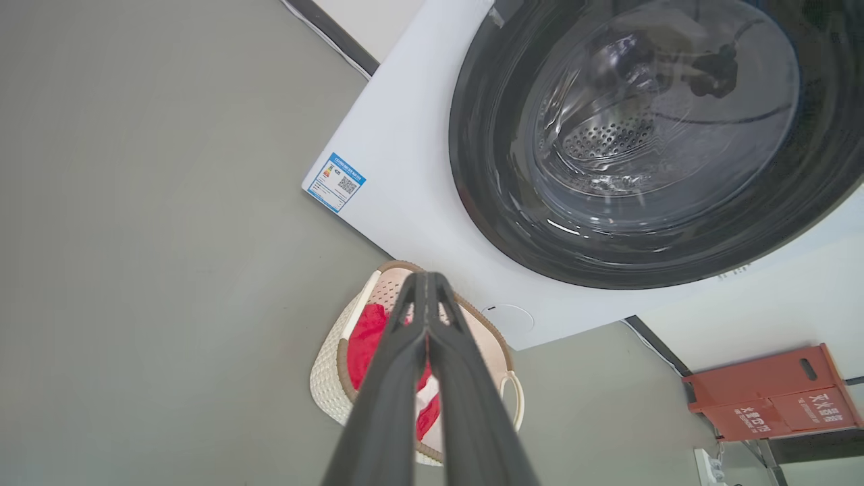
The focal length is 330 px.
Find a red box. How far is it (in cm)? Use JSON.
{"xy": [769, 395], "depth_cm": 132.0}
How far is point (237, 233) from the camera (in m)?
0.537
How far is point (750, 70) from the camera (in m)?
0.350
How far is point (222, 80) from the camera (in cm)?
65.6
